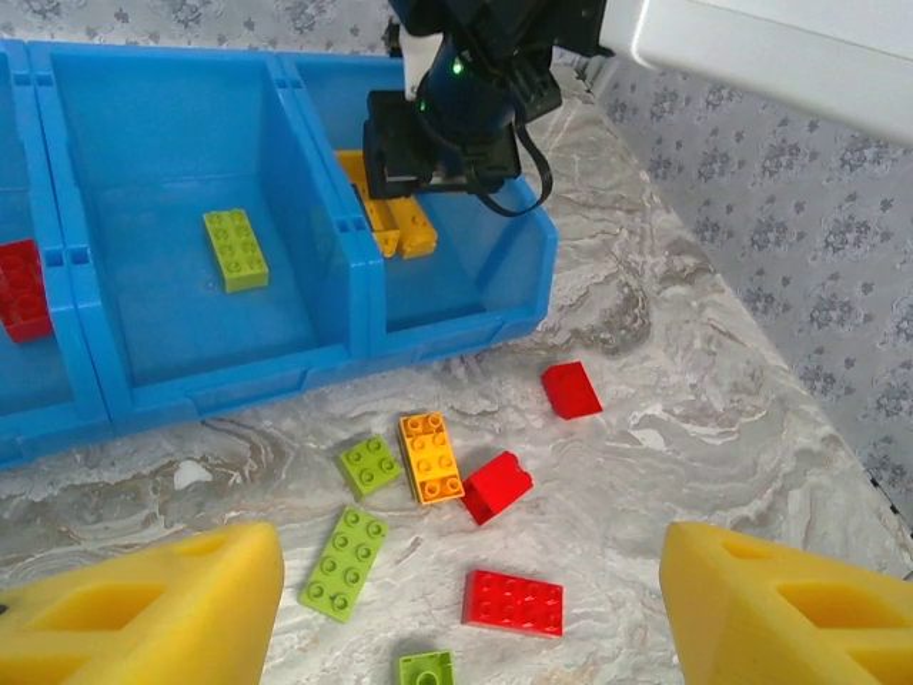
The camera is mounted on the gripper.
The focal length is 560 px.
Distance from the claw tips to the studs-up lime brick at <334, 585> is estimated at 28.0 cm.
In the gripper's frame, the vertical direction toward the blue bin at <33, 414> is down.
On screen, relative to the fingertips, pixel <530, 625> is lower.
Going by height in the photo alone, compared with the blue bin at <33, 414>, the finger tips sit lower.
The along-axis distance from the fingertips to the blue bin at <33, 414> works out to 17.2 cm.
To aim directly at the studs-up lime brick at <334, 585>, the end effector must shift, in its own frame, down.
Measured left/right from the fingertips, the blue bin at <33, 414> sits 22.6 cm to the left.
